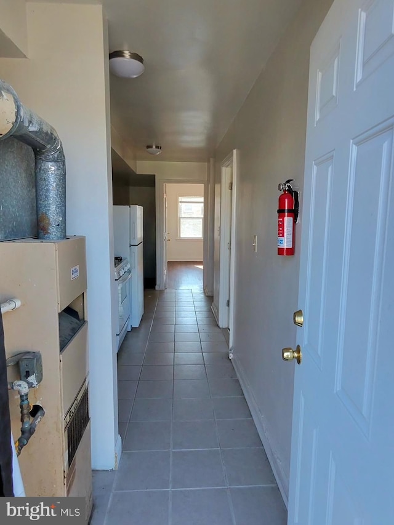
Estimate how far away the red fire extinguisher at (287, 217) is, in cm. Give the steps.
Opposite edges: (288, 179), (287, 255)
Physical size ≈ 36.0 cm
Size in the image = √((288 − 287)² + (255 − 179)²) = 76 px
Focal length ≈ 320 px
Depth = focal length × physical size / size in the image = 320 × 36.0 / 76 = 151.6 cm
